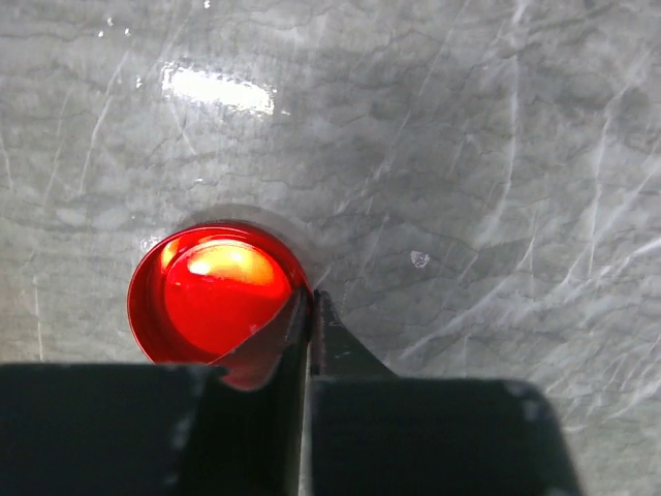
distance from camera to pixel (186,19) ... 12.4 cm
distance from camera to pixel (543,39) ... 13.0 cm
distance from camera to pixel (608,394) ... 17.3 cm
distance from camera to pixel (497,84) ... 13.3 cm
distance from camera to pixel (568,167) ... 14.3 cm
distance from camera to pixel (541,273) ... 15.5 cm
